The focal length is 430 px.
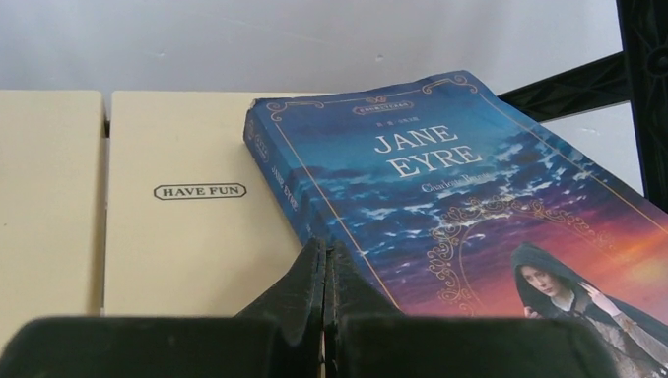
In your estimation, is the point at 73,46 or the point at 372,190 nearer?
the point at 372,190

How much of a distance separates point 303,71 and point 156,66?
137 mm

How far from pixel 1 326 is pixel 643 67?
0.937ft

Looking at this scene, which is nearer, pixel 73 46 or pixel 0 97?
pixel 0 97

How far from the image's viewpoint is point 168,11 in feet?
1.179

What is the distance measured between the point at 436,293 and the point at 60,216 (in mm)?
150

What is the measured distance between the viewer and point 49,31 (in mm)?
380

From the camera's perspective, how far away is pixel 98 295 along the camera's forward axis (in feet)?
0.486

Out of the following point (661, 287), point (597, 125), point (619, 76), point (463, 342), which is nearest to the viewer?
point (463, 342)

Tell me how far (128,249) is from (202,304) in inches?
1.53

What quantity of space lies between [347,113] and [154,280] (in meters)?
0.122

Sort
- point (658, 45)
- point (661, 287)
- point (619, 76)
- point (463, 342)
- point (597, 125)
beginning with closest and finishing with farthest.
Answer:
1. point (463, 342)
2. point (661, 287)
3. point (658, 45)
4. point (619, 76)
5. point (597, 125)

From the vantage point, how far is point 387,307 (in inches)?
3.45

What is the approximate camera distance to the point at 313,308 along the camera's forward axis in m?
0.085

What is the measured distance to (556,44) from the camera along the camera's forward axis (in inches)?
13.27

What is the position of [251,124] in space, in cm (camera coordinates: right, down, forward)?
(-4.1, -3.2, 21.5)

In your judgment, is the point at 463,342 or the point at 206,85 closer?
the point at 463,342

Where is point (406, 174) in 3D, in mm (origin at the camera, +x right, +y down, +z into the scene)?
(33, -6, 192)

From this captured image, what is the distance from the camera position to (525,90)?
0.282 m

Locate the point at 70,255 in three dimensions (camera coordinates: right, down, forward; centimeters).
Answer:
(-9.9, 2.5, 15.8)

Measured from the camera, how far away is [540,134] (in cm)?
22.4

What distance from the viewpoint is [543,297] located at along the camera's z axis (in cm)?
15.1

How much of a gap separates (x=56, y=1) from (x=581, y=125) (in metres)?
0.467
